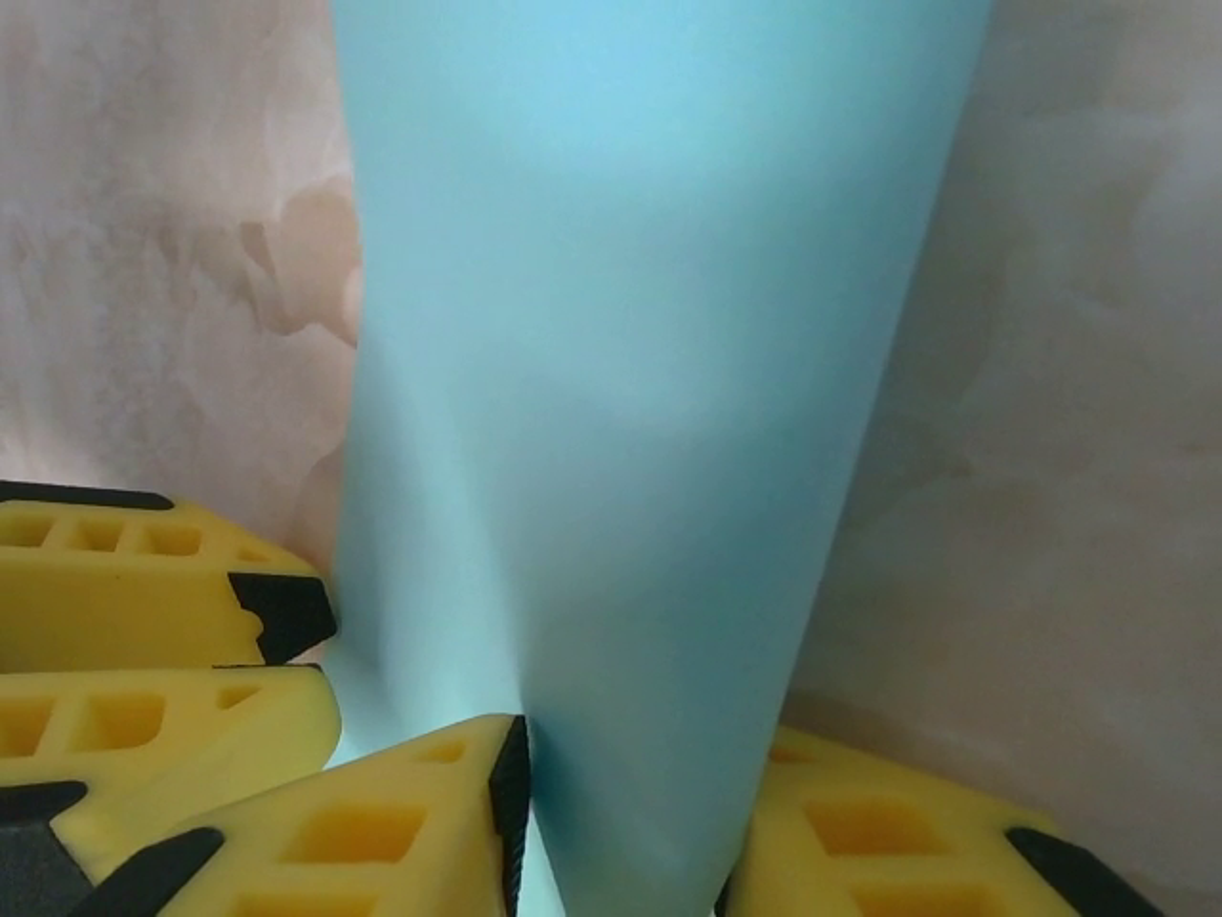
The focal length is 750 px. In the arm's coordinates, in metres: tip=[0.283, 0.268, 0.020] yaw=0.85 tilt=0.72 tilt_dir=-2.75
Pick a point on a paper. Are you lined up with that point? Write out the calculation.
Paper: pixel (650, 383)
Where the gripper would land if lowered straight down: (616, 750)
Offset right in the picture ≈ 0.006 m
Offset up in the picture ≈ 0.046 m
Picture right, in the arm's axes = (cos(yaw), sin(yaw)) = (cos(0.85), sin(0.85)) = (0.660, 0.751)
Picture up, in the arm's axes = (-sin(yaw), cos(yaw)) = (-0.751, 0.660)
Move = offset right × picture right + offset up × picture up = 0.006 × (0.660, 0.751) + 0.046 × (-0.751, 0.660) = (-0.031, 0.035) m
Goal = tip + move = (0.283, 0.268) + (-0.031, 0.035) = (0.252, 0.303) m
Length of the move = √((-0.031)² + 0.035²) = 0.047 m
Lined up (within 0.02 m)? 0.047 ≥ 0.02, so no
